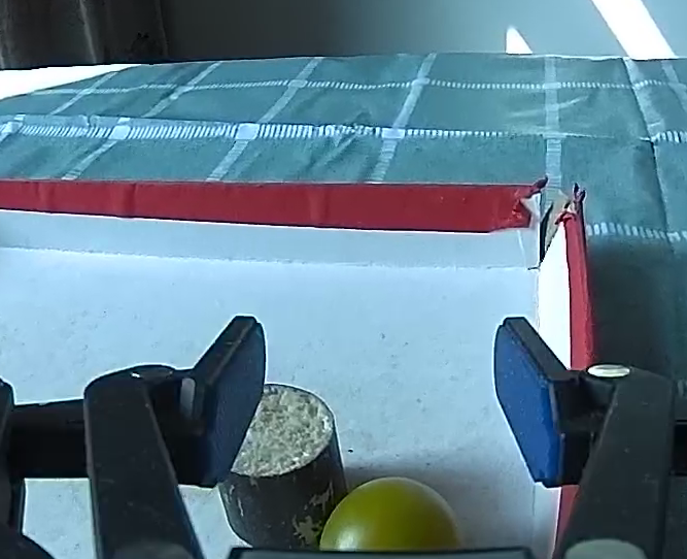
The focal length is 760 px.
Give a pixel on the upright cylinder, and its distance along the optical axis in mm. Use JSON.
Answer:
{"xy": [284, 469], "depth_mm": 186}

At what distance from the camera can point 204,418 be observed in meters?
0.101

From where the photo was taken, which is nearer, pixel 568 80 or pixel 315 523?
pixel 315 523

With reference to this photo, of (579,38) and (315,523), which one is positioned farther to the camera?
(579,38)

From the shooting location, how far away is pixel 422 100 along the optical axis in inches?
19.39

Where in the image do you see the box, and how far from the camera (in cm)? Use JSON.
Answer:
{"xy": [224, 204], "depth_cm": 32.6}

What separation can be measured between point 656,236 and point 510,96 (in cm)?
20.4

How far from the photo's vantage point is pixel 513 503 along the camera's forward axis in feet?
0.687

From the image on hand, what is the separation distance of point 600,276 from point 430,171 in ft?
0.429

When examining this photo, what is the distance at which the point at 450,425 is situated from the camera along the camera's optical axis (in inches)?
9.41

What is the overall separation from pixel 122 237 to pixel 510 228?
0.171 m

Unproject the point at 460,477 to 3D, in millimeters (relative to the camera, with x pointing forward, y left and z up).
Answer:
(221, -34, -59)

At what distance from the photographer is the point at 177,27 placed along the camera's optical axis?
1.331 meters

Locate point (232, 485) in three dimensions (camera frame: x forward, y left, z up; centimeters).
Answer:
(19.1, 2.8, -5.3)

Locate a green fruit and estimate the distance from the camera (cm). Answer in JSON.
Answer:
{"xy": [388, 514], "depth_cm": 17.3}

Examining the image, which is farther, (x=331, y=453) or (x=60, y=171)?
(x=60, y=171)

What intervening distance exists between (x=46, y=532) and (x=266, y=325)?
4.91 inches

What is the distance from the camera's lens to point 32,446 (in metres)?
0.090

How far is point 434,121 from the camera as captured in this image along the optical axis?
461 millimetres

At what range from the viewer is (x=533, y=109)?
1.535 ft
